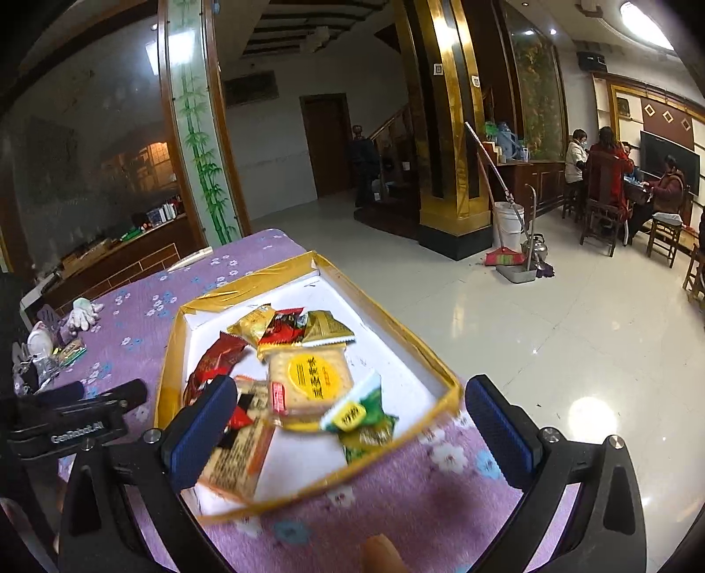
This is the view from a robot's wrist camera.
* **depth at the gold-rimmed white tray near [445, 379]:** 6.9 inches
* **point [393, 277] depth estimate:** 78.9 inches
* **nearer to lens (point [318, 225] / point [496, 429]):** point [496, 429]
